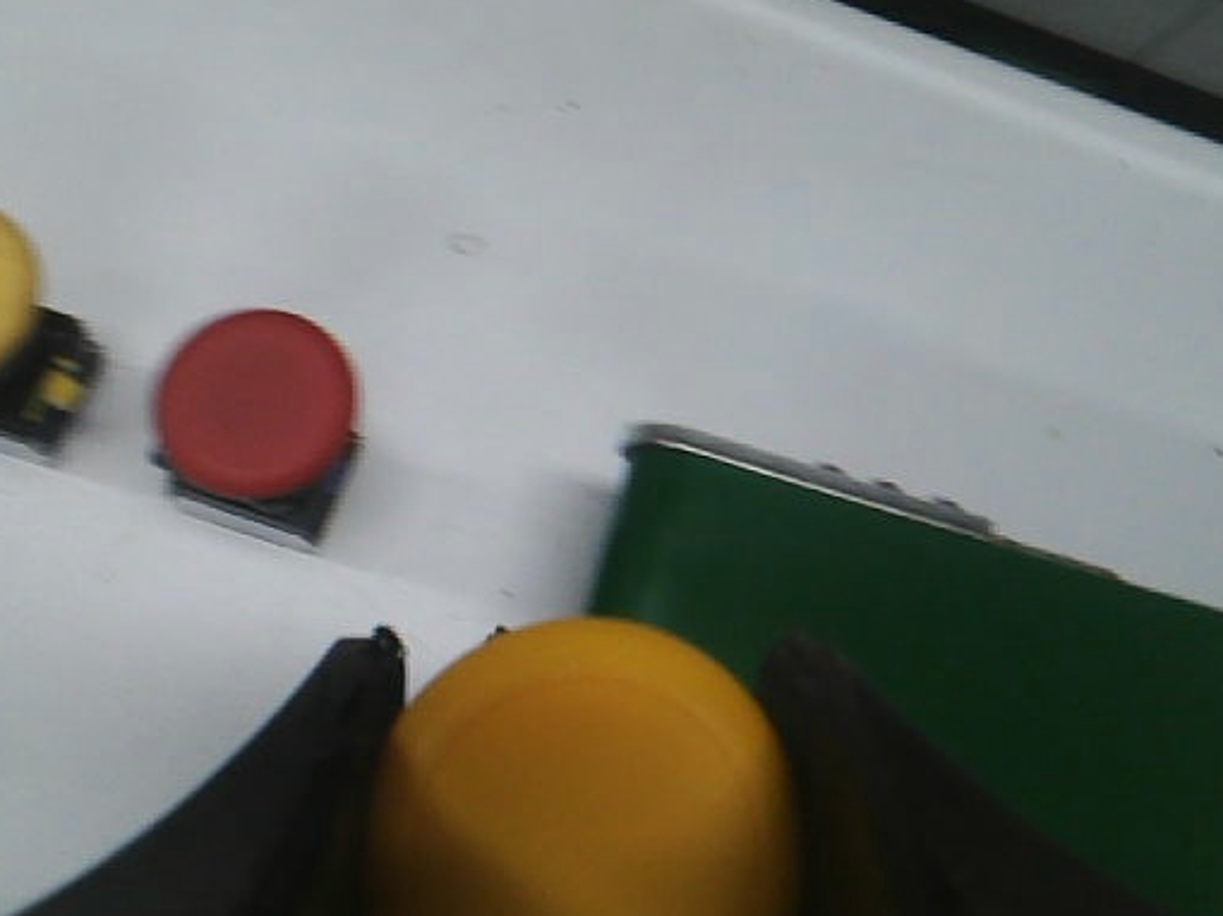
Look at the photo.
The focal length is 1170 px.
- the red button camera distance: 23 centimeters
- grip width for the red button: 4 centimeters
